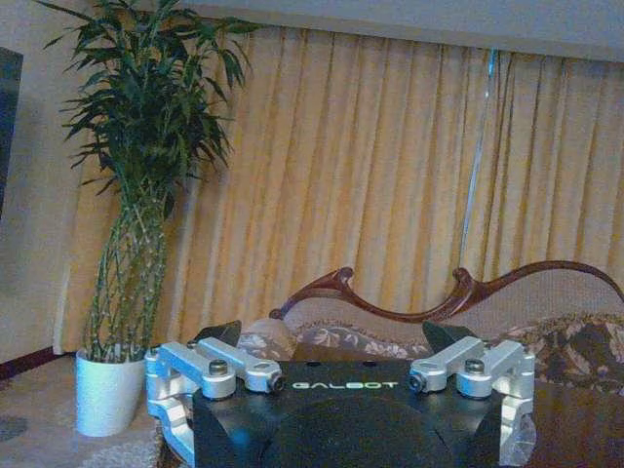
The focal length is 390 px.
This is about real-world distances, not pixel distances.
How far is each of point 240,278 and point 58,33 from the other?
1740 mm

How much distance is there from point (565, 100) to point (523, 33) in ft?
1.874

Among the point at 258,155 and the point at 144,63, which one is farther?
the point at 258,155

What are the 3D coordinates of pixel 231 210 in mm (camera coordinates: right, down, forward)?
(-527, -185, 2468)

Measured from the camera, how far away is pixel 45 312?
7.778 ft

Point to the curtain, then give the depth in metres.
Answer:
(371, 166), 2.413 metres

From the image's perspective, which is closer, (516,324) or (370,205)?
(516,324)

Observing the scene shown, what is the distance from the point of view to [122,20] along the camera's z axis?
235.4 cm

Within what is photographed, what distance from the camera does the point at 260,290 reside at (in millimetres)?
2455

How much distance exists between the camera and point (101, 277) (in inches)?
70.12

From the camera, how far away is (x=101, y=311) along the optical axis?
1.798 metres

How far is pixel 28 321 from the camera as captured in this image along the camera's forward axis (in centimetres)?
225.3

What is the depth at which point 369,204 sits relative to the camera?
2412mm

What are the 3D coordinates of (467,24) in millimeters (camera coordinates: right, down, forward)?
(845, -1175, 2086)

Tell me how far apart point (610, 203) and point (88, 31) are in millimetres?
3091

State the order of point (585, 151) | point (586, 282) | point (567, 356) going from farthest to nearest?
point (585, 151)
point (586, 282)
point (567, 356)

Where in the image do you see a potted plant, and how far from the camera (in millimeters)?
(133,194), 1784 millimeters

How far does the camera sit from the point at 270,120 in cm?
246.3

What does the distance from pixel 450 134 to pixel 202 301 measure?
1887 mm
